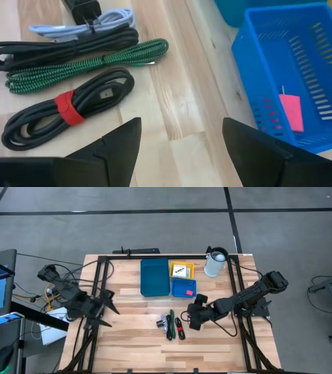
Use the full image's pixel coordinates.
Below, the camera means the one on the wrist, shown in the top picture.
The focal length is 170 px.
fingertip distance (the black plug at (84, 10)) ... 16.6 centimeters
